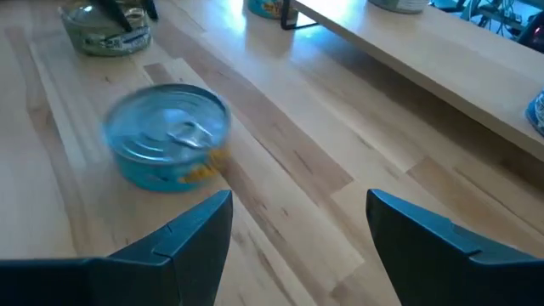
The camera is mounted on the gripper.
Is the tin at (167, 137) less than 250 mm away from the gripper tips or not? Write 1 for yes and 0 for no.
1
